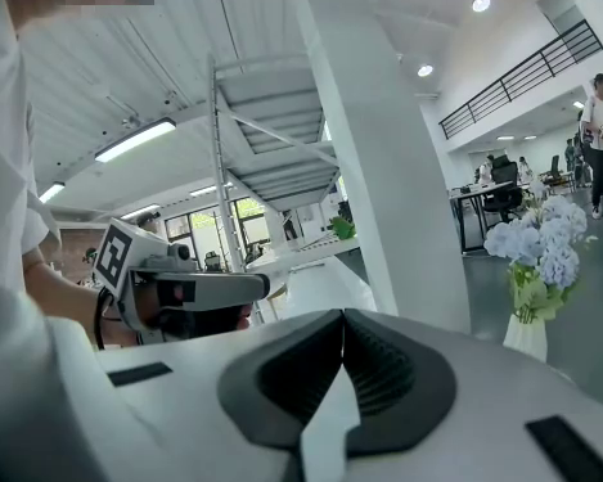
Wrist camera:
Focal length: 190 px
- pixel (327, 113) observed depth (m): 0.59
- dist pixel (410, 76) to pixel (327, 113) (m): 5.54
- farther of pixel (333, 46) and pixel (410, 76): pixel (410, 76)
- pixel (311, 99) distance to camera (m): 0.93
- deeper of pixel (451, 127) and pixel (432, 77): pixel (451, 127)
